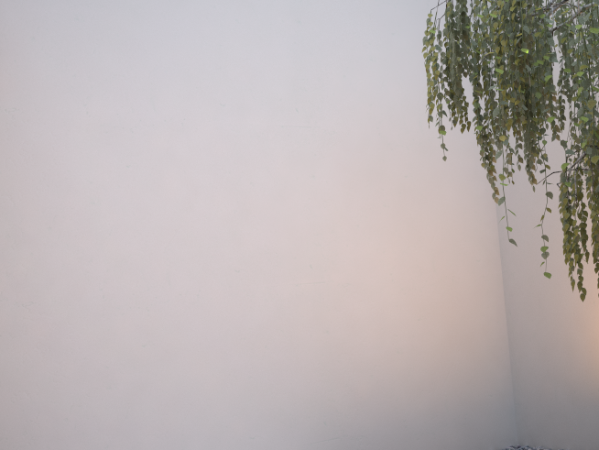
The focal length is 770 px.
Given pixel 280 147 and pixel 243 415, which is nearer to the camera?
pixel 243 415

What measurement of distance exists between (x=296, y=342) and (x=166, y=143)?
3.97 feet

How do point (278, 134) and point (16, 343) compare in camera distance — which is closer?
point (16, 343)

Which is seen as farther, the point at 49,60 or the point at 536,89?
the point at 49,60

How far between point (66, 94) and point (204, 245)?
915 mm

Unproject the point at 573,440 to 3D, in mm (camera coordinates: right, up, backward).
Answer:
(1603, -1266, -4259)

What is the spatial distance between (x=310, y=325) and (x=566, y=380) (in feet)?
5.07

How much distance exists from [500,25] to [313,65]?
7.44 ft

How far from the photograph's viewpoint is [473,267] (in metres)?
4.85

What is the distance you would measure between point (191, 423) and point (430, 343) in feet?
4.77

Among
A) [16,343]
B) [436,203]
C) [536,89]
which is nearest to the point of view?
[536,89]

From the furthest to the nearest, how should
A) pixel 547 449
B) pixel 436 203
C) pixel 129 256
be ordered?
pixel 436 203 → pixel 547 449 → pixel 129 256

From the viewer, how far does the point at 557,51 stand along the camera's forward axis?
4458 mm

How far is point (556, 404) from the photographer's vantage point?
14.5 ft

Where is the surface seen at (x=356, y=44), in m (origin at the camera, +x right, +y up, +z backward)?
(0.33, 1.06, -4.80)

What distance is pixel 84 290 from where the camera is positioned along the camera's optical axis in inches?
157

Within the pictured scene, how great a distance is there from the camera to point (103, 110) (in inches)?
165

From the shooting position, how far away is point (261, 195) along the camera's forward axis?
14.4 feet

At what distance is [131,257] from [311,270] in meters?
0.92

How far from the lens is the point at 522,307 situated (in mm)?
4728

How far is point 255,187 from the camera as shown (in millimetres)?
4400

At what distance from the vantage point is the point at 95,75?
4197mm

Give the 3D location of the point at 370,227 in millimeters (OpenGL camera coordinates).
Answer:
(406, -12, -4619)
